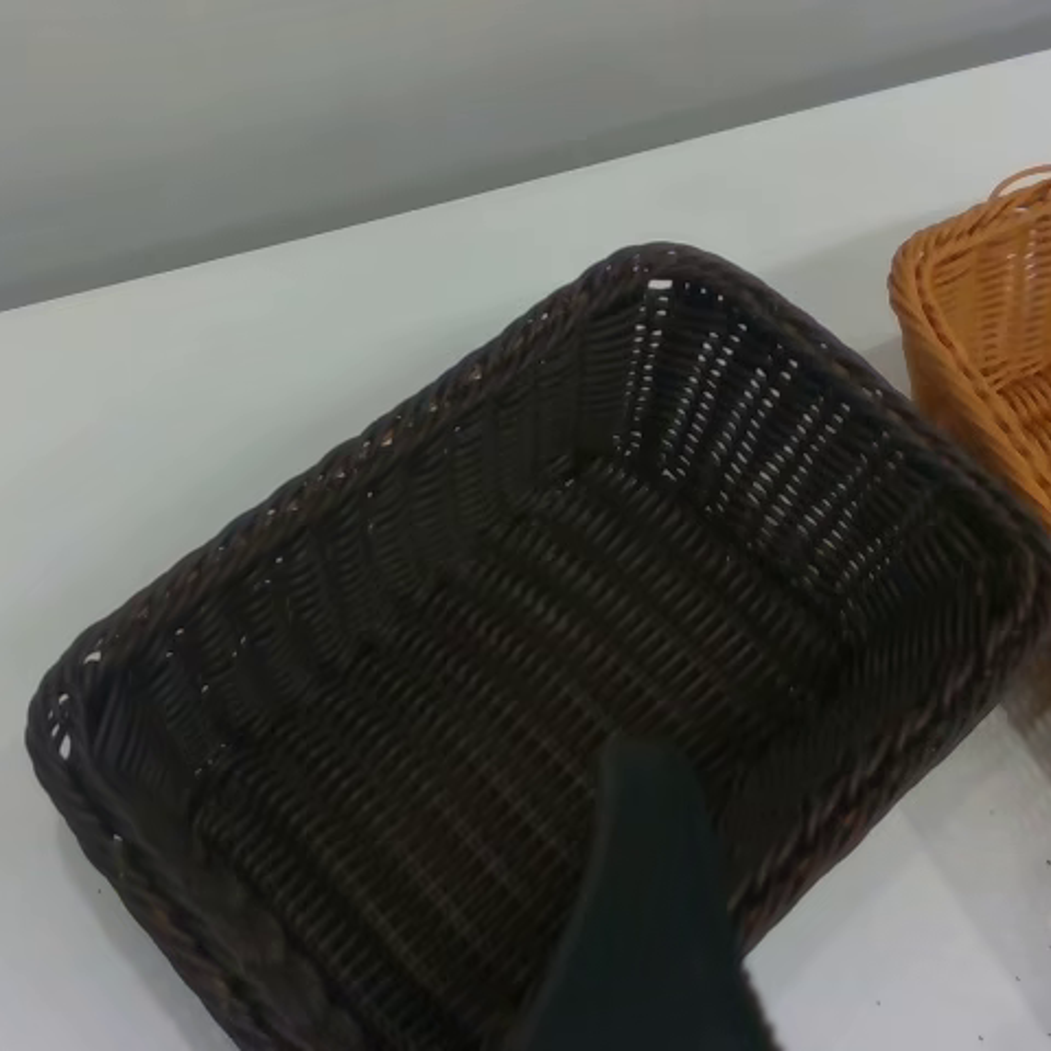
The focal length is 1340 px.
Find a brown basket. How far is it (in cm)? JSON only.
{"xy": [657, 520], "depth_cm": 55.1}
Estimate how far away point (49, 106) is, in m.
0.622
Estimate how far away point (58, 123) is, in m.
0.633
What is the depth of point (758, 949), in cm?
48.3
